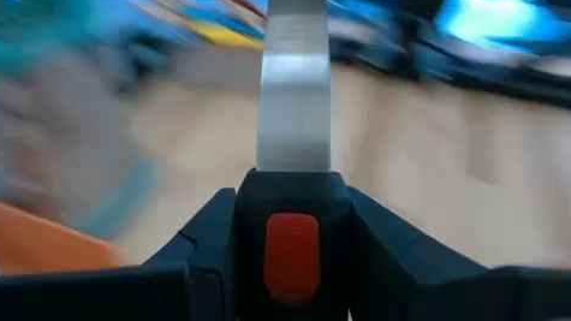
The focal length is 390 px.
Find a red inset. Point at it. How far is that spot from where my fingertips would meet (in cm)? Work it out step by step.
Where the fingertips would meet: at (292, 206), depth: about 11.0 cm
Red inset: at (292, 235), depth: about 8.3 cm
Forward = object depth - fingertip depth = 8.3 - 11.0 = -2.7 cm
Right of the fingertips: about -0.2 cm
Down from the fingertips: about 0.2 cm
Distance = sqrt(forward^2 + right^2 + down^2) = sqrt((-2.7)^2 + (-0.2)^2 + 0.2^2) = 2.7 cm
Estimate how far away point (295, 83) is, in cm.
10.3
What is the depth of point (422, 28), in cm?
60.6
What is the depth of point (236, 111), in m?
0.561
